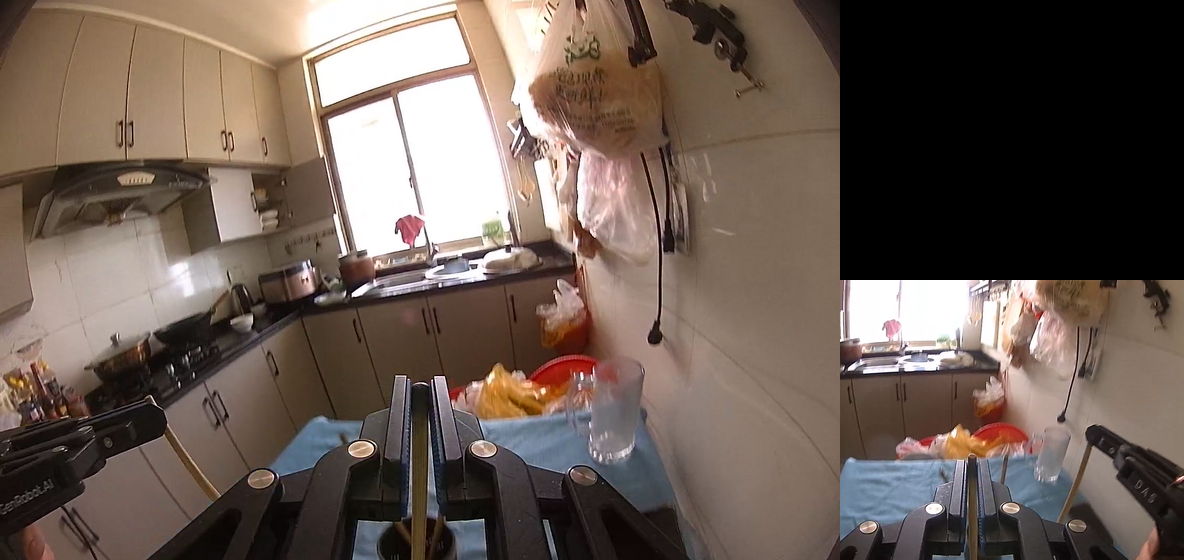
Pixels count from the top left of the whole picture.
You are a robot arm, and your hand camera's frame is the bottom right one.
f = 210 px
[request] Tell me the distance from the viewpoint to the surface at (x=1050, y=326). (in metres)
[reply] About 0.733 m.
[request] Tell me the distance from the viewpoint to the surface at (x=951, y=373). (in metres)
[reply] About 1.444 m.
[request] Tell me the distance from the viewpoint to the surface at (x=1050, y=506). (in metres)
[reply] About 0.554 m.
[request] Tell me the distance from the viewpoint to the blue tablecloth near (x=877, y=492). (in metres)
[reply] About 0.463 m.
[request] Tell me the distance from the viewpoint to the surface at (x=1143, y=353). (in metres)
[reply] About 0.497 m.
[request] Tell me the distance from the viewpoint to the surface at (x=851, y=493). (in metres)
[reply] About 0.427 m.
